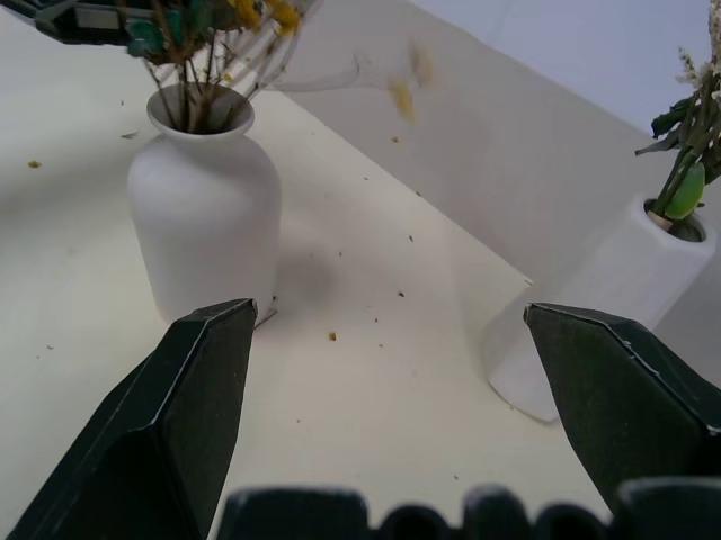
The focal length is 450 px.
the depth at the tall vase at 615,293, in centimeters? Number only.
21.9
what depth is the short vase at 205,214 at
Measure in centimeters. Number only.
20.4
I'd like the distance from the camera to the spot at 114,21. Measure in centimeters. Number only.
16.3
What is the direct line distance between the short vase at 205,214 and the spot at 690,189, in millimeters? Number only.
218
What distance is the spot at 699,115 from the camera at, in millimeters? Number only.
191
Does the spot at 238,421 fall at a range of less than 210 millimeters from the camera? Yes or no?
Yes
